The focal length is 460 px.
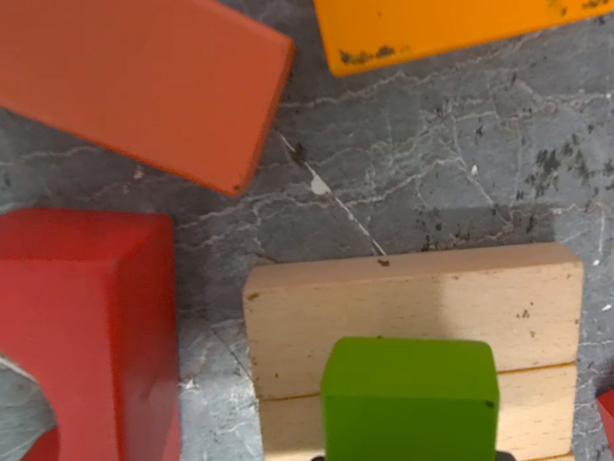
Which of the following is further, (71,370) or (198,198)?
(198,198)

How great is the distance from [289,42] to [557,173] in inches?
2.68

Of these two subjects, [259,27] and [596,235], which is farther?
[596,235]

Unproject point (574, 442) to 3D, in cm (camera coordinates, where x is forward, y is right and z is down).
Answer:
(12.2, 7.9, 5.9)

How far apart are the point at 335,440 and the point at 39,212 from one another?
7.3cm

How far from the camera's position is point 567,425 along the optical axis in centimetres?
10.4

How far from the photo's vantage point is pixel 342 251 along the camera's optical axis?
0.361 feet

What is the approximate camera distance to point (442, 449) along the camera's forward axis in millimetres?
75

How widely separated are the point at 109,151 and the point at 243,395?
6.1 centimetres

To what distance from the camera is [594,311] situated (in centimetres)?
11.0

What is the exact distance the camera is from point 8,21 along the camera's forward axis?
0.09 m

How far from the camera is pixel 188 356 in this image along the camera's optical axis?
0.390 ft

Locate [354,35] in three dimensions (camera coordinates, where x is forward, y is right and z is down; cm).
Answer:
(8.3, 0.9, -3.3)

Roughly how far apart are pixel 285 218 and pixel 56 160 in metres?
0.05

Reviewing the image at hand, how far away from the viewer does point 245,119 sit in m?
0.09

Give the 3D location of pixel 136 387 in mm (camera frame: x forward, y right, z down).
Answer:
(94, -30, 27)

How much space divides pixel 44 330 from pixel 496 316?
3.30 inches

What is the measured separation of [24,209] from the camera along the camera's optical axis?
0.11 meters

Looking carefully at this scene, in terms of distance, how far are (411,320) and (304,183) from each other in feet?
0.12

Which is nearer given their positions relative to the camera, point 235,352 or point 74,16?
point 74,16

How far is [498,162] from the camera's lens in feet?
0.33
